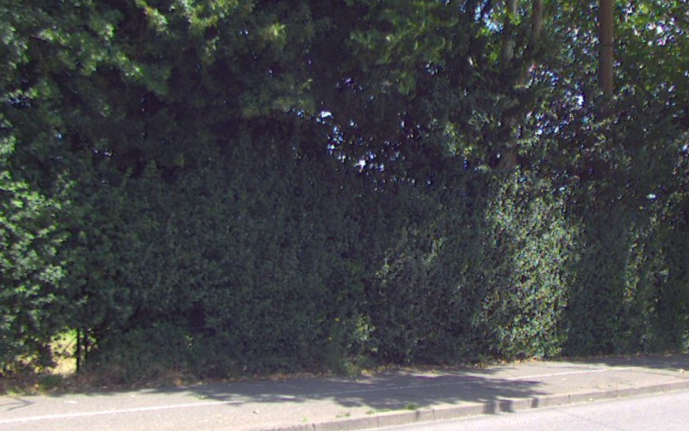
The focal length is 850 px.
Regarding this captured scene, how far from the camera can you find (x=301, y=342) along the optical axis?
14.1 meters

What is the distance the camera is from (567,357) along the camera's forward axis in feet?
60.0

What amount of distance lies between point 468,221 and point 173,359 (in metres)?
6.82

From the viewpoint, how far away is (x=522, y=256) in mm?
17526

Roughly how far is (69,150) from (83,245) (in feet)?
4.89

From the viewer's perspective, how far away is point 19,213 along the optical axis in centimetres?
1108

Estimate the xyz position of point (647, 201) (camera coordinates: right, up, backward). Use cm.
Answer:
(749, 32, -2128)

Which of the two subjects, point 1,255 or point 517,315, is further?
point 517,315

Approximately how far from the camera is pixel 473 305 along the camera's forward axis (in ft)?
54.7

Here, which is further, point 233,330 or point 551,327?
point 551,327

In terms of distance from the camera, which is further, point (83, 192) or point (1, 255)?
point (83, 192)

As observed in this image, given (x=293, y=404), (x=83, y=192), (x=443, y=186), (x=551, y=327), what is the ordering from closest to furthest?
(x=293, y=404) → (x=83, y=192) → (x=443, y=186) → (x=551, y=327)

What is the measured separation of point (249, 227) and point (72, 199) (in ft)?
9.52

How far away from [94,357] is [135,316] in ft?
2.98

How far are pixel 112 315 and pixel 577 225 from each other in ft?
36.1

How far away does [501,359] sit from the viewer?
56.6 ft

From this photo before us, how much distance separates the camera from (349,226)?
1501 cm

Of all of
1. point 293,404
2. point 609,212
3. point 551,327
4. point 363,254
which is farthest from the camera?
point 609,212

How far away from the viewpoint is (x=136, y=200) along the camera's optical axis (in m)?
12.2

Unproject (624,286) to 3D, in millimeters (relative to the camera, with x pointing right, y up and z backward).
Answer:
(6529, -1594, -19811)

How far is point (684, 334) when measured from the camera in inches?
851

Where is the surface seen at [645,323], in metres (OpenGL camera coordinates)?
(7.31, -2.52, -20.59)

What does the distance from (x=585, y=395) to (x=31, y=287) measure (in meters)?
8.33
